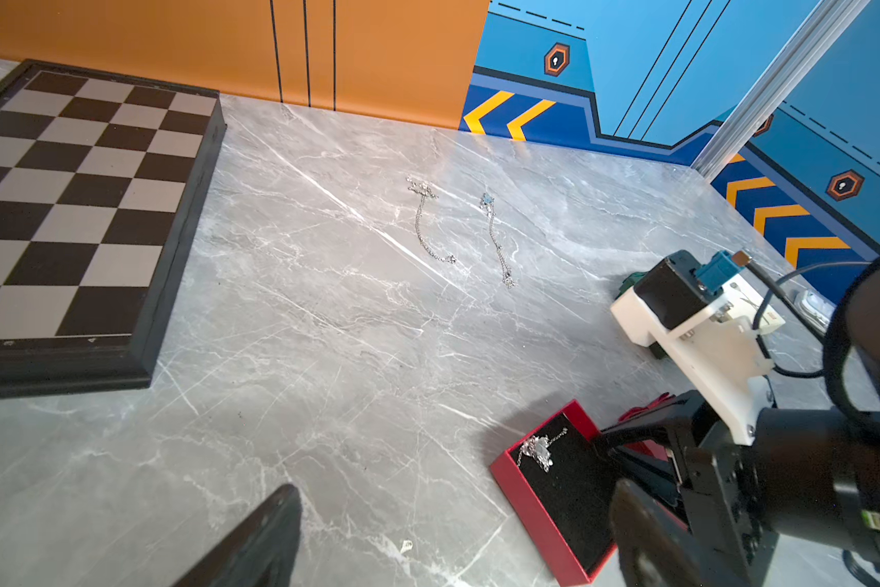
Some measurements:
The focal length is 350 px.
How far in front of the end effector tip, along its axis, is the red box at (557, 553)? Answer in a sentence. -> To be level with the red box, the gripper must still advance 6.7 cm.
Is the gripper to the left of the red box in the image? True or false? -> True
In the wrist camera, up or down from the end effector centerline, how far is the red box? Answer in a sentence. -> Looking through the wrist camera, the vertical separation between the gripper's forward line and the red box is 14.3 cm down.
